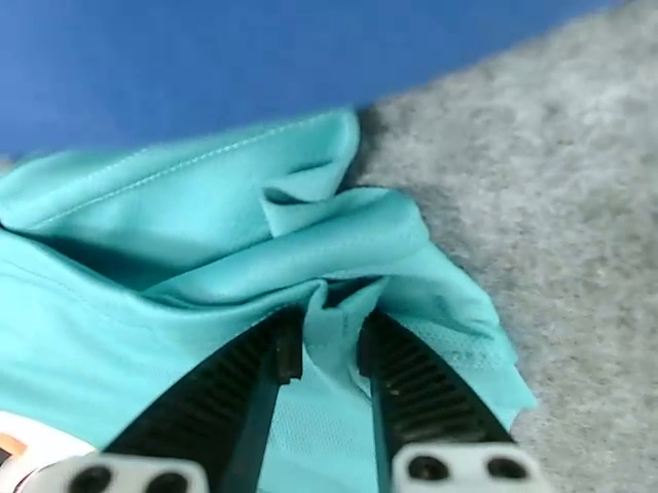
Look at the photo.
> Estimate how far from the lens point (x=375, y=327) is. Use millimetres.
117 mm
> Looking at this photo, what's the depth of point (x=299, y=252), in millimetres?
112 mm
> Please tell me whether point (x=146, y=214) or point (x=384, y=103) is farther from the camera.
point (x=146, y=214)
> How far away from the viewer does point (x=414, y=142) sit, in millimetres?
97 mm
> depth from camera for point (x=523, y=44)
Use millimetres.
79 mm
> Need depth of point (x=562, y=40) from the camera. Use millimetres.
77 mm
